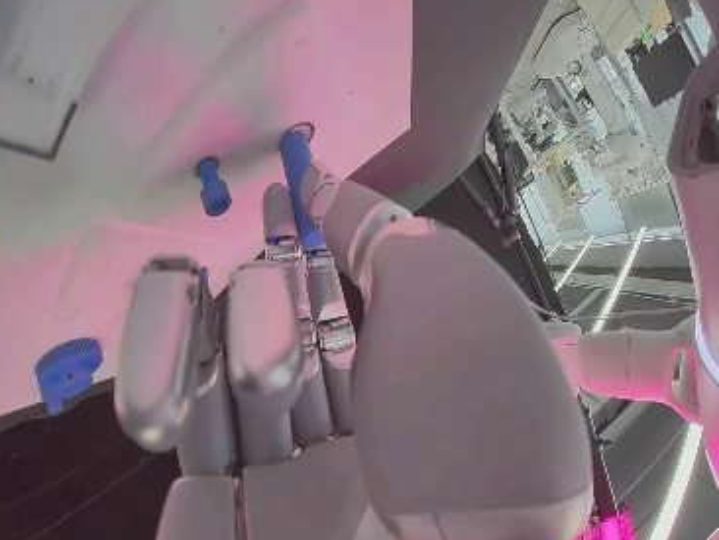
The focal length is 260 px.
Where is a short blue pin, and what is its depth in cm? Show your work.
Location: (211, 183)
Edges: (205, 157), (220, 215)
Apparent size = √((220 − 205)² + (215 − 157)²) = 60 px
True size ≈ 2.4 cm
Depth = focal length × true size ÷ apparent size = 260 × 2.4 ÷ 60 = 10.4 cm
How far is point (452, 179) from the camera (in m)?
0.600
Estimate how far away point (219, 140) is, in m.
0.103
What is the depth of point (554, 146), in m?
2.552
